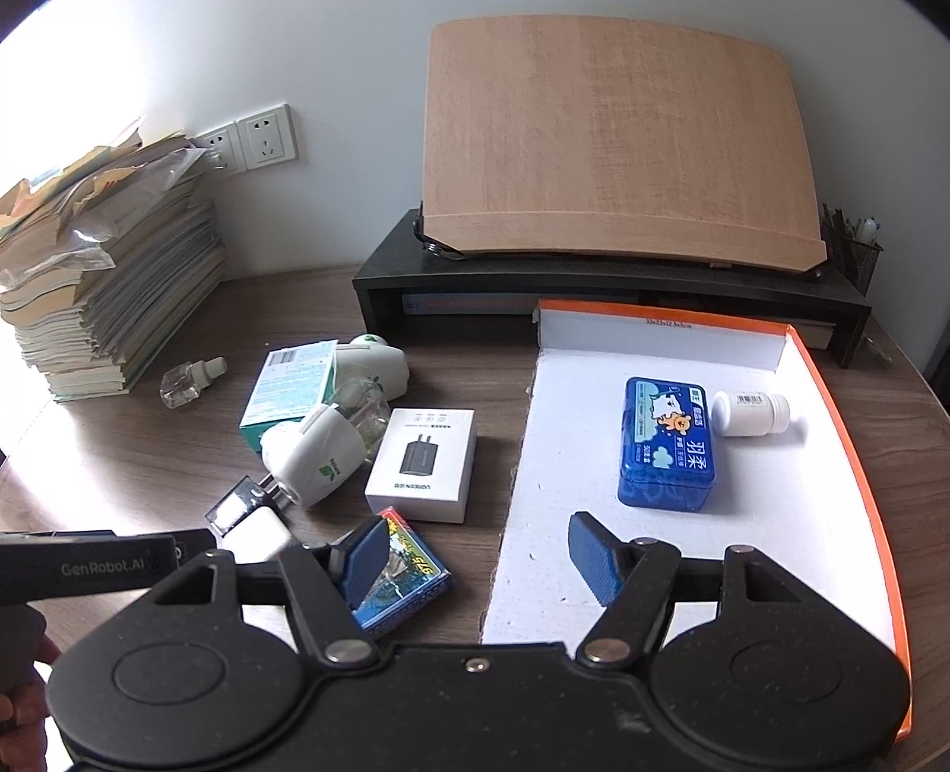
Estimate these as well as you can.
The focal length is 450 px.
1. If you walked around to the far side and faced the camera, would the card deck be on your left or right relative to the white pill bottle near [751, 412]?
right
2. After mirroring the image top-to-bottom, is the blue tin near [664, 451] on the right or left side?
right
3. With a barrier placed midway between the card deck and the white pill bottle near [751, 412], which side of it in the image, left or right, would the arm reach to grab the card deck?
left
